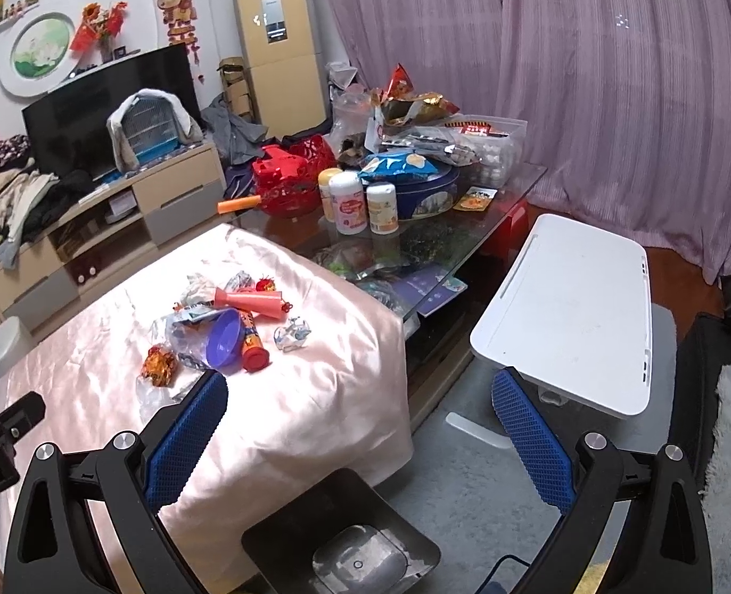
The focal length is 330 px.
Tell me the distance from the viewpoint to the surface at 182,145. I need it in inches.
about 56 inches
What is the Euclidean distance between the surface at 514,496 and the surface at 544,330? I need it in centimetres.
about 34 centimetres
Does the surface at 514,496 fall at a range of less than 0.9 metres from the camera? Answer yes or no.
yes
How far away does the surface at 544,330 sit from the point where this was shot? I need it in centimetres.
about 51 centimetres
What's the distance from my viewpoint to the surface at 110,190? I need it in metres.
about 1.16 metres
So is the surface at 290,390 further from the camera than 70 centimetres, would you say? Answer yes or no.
no
